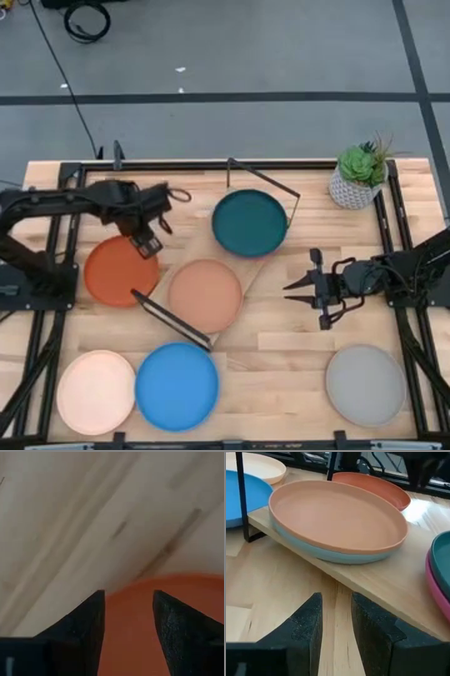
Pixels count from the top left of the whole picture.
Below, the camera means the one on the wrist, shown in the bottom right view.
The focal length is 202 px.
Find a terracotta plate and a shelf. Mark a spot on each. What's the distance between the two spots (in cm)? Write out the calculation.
Terracotta plate: pixel (337, 514), depth ≈ 30.1 cm
Shelf: pixel (383, 585), depth ≈ 20.9 cm
Offset in the image plane ≈ 10.5 cm
Depth offset = 30.1 − 20.9 = 9.2 cm
Total distance = √(offset in the image plane² + depth offset²) = √(10.5² + 9.2²) = 14.0 cm
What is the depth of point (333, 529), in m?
0.271
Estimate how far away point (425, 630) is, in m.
0.179
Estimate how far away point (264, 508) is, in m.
0.290
